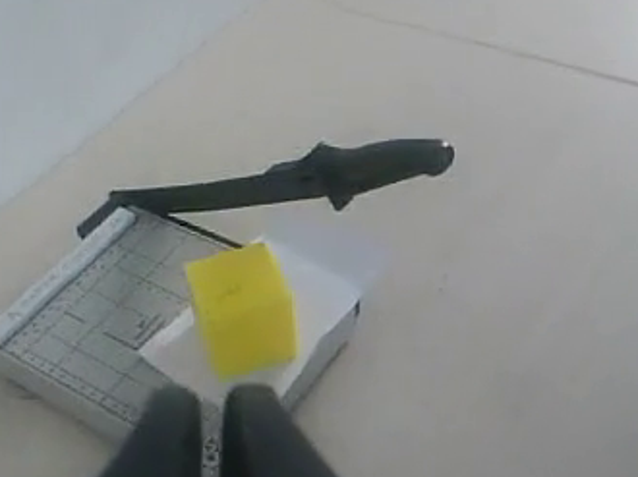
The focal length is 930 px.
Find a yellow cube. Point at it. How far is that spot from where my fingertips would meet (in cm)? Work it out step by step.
Where the fingertips would meet: pixel (203, 457), depth: about 12.1 cm
Yellow cube: pixel (242, 296), depth: about 62.6 cm
Forward = object depth - fingertip depth = 62.6 - 12.1 = 50.5 cm
Right of the fingertips: about 2.6 cm
Down from the fingertips: about 0.9 cm
Distance = sqrt(forward^2 + right^2 + down^2) = sqrt(50.5^2 + 2.6^2 + 0.9^2) = 50.6 cm
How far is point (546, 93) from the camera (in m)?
0.906
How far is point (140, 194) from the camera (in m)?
0.794
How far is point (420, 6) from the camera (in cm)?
104.8
